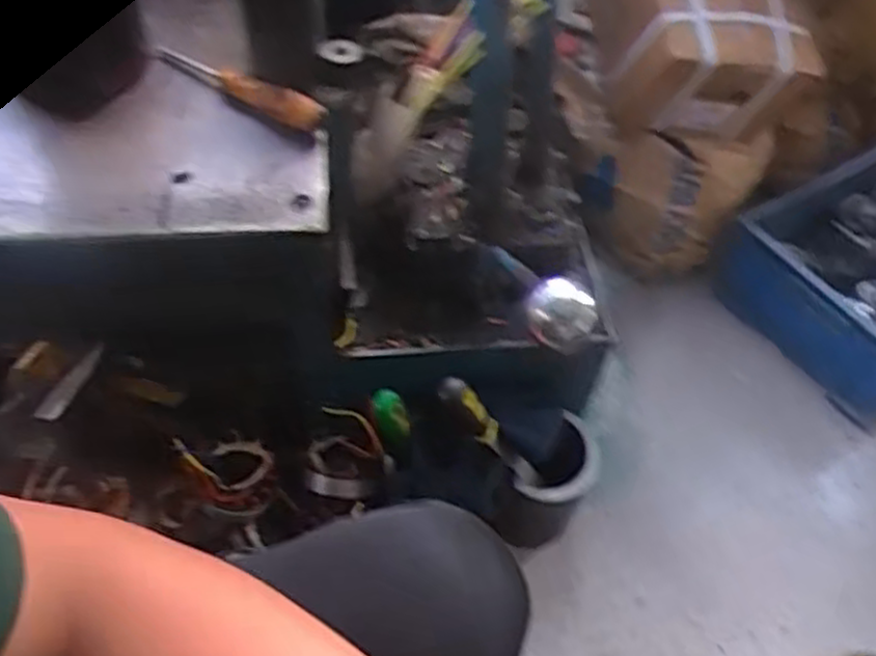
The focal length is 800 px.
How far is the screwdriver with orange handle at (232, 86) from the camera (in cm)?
69.4
